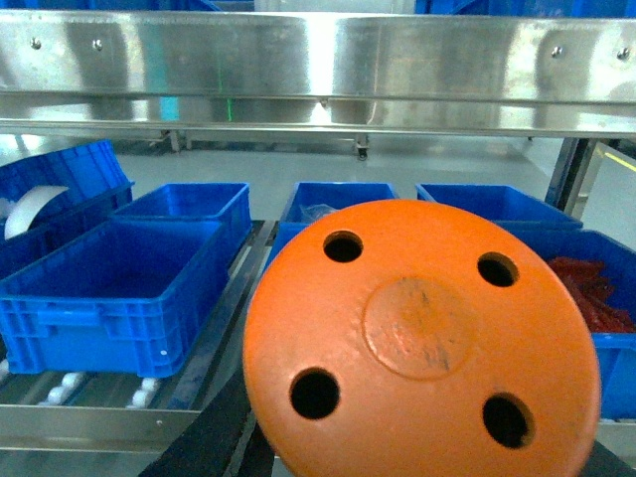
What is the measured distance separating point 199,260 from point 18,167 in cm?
61.0

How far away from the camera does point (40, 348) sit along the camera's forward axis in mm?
701

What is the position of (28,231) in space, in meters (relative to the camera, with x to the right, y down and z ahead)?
(-0.723, -0.040, 0.967)

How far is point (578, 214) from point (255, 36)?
120.6 centimetres

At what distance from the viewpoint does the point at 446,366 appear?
7.8cm

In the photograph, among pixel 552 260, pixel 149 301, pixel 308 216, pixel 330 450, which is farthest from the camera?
pixel 308 216

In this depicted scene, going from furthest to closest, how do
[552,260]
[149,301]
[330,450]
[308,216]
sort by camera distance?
[308,216] → [552,260] → [149,301] → [330,450]

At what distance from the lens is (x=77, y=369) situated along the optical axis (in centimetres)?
71.9

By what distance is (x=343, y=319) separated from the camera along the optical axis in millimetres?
84

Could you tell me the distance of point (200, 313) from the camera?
0.849 metres

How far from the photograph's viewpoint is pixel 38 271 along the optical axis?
775mm

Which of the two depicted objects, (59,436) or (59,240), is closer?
(59,436)

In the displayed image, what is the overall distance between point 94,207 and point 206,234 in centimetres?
45.1

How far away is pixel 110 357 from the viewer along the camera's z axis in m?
0.705

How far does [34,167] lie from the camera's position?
1067 mm

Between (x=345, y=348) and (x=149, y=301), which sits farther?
(x=149, y=301)

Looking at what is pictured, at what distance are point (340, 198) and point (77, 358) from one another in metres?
0.961

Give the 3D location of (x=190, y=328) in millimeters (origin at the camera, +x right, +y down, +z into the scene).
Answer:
(-267, 160, 788)

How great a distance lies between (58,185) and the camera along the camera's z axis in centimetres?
110.6

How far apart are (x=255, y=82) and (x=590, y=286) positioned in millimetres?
922

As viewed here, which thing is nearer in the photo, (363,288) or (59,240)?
(363,288)

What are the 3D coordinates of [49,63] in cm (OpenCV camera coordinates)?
(-25.4, -17.0, 36.5)

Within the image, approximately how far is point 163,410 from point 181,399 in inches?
1.25
